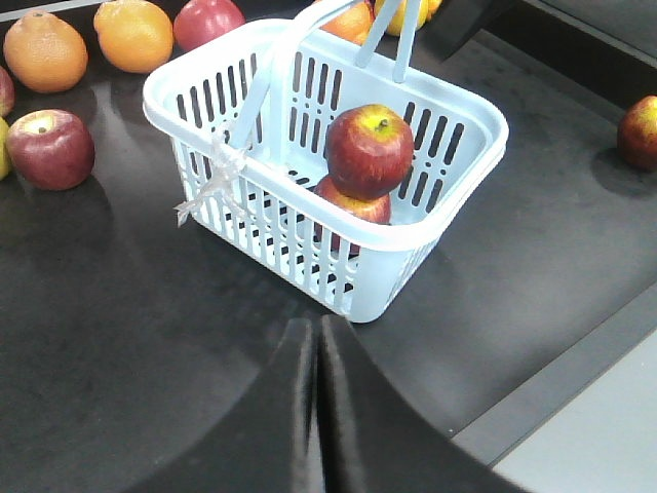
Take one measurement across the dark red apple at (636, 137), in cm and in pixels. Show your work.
True size ≈ 7.4 cm
Edge pixels: (636, 103), (636, 166)
Size in pixels = 166 - 103 = 63 px
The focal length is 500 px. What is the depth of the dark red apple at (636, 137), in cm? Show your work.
Depth = focal length * true size / size in pixels = 500 * 7.4 / 63 = 58.7 cm
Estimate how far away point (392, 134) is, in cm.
39.8
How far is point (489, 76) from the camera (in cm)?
73.6
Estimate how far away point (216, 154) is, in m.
0.36
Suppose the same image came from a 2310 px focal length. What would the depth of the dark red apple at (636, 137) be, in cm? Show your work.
Depth = focal length * true size / size in pixels = 2310 * 7.4 / 63 = 271.3 cm
